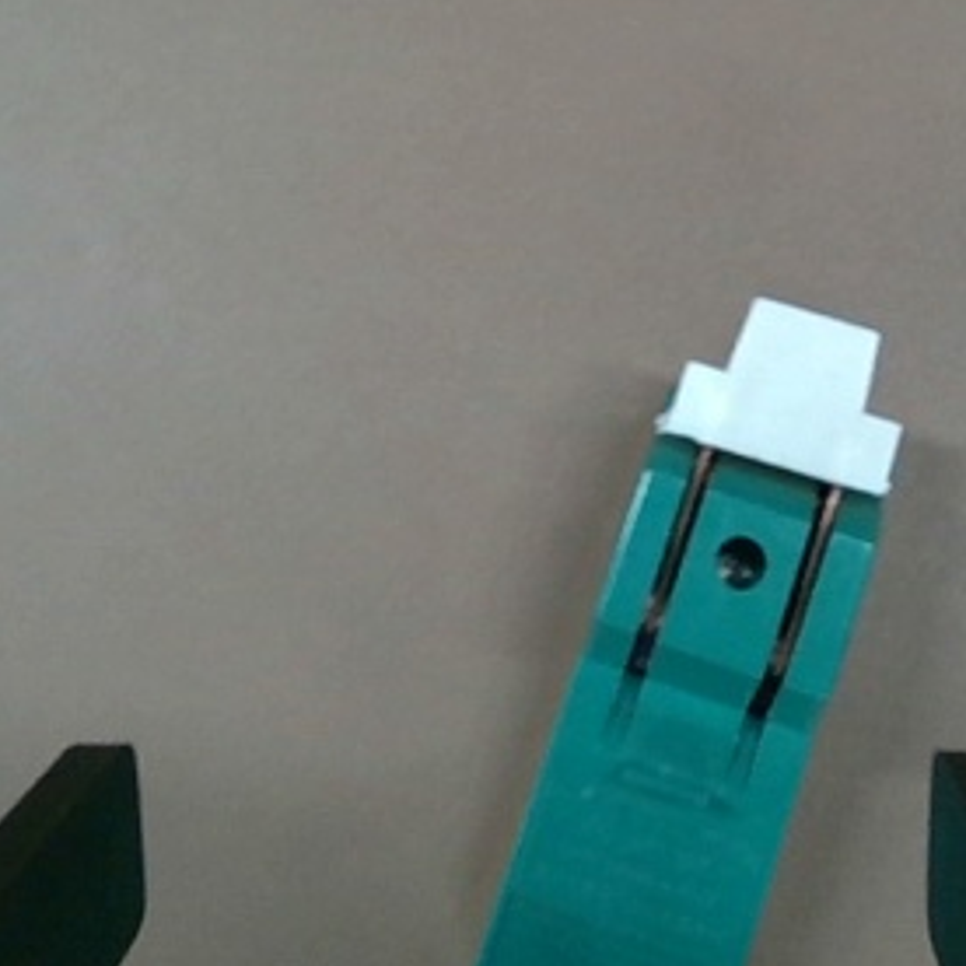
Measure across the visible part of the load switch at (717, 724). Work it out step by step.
Actual span: about 4.2 cm
Opposite edges: (570, 675), (806, 754)
Apparent span = sqrt((806 - 570)^2 + (754 - 675)^2) = 249 px
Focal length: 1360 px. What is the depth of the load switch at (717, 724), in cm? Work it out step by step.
Distance = focal length * actual span / apparent span = 1360 * 4.2 / 249 = 22.9 cm
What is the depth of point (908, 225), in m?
0.284
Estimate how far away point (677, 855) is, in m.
0.229
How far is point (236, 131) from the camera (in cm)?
29.4
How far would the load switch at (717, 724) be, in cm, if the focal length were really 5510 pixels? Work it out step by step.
Distance = focal length * actual span / apparent span = 5510 * 4.2 / 249 = 92.9 cm
